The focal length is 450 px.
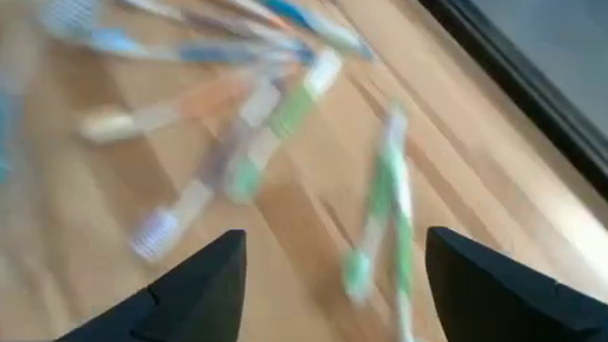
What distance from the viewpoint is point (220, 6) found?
0.408 metres

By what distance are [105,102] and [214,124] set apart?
0.082 meters

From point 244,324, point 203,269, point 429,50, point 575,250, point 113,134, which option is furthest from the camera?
point 429,50

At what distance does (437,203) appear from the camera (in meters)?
0.349

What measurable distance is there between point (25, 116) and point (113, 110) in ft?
0.190

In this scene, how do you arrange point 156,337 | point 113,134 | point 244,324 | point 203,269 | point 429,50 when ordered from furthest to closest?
point 429,50, point 113,134, point 244,324, point 203,269, point 156,337

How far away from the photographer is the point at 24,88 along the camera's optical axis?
32.3 cm

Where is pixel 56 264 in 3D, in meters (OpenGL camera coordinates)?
(-0.149, -0.057, -0.269)

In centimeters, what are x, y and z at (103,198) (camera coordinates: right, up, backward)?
(-13.3, -1.8, -29.6)

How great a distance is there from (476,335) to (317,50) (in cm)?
35.3

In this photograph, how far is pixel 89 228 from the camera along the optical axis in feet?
0.933

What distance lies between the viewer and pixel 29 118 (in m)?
0.312

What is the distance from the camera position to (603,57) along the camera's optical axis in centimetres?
209.7

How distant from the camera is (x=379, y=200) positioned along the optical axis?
0.338m

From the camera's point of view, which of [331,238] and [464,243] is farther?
[331,238]

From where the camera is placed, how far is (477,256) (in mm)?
87

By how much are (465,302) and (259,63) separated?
1.067ft

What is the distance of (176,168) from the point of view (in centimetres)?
31.8

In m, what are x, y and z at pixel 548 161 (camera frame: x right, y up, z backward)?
(0.215, 0.008, -0.396)

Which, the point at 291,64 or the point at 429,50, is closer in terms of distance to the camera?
the point at 291,64

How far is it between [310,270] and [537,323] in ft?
0.795

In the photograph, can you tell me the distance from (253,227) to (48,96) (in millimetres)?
179

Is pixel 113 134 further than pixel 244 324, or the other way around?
pixel 113 134
